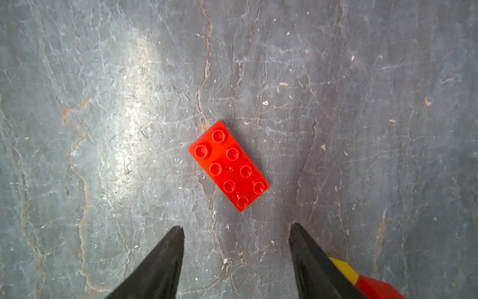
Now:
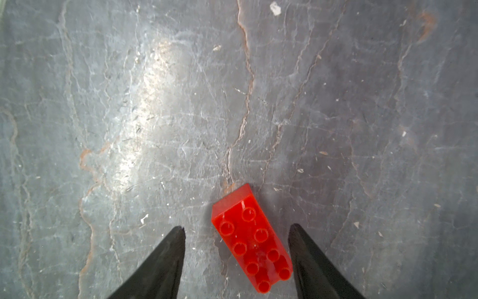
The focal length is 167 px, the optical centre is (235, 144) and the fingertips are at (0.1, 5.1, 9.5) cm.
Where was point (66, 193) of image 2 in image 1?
[55, 150]
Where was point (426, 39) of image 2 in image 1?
out of view
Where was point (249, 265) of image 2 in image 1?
[226, 183]
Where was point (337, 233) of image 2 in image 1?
[307, 157]
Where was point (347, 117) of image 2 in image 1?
[299, 48]
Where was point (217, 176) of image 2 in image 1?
[190, 117]
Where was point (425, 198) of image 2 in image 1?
[381, 115]
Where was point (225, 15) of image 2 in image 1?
out of view
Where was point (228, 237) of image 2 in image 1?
[203, 160]
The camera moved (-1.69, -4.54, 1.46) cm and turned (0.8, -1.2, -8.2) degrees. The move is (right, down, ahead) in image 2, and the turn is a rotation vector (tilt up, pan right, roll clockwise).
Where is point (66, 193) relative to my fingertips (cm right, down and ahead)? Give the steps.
Same point in image 1: (55, 150)
Lens distortion: small
Without the rotation = (55, 150) rotated by (-0.8, 1.2, 8.2) degrees = (63, 127)
Disparity in y = 127 - 193 = -66 px
Pixels from centre = 127 - 144 = -17 px
Depth = (focal length · move down - pixels from centre · move ahead) / disparity = (167 · (-4.54) - (-17) · 1.46) / (-66) = (-758.18 - (-24.82)) / (-66) = -733.36 / (-66) = 11.1 cm
Right of the camera ≈ -11.3 cm
Down from the camera ≈ 3.0 cm
Offset = (right, down, depth) - fingertips = (-11.3, 3.0, 11.1) - (0.1, 5.1, 9.5) = (-11.4, -2.1, 1.6) cm
Between the fingers? no
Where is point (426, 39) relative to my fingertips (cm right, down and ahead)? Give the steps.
Same point in image 1: out of view, so can't triangulate
Depth by eye ≈ 12.1 cm
Right of the camera ≈ 13.9 cm
Down from the camera ≈ -7.1 cm
Offset = (right, down, depth) - fingertips = (13.9, -7.1, 12.1) - (0.1, 5.1, 9.5) = (13.8, -12.2, 2.6) cm
Between the fingers? no
